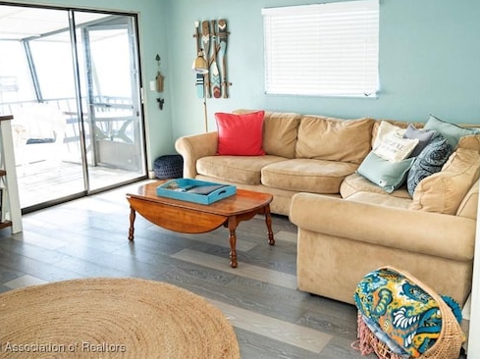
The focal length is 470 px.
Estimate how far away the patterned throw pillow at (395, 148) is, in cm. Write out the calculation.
Opposite edges: (378, 141), (412, 152)
Physical span ≈ 28.8 cm
Span in pixels = √((412 - 378)² + (152 - 141)²) = 36 px
Distance = focal length × physical span / span in pixels = 470 × 28.8 / 36 = 376.0 cm
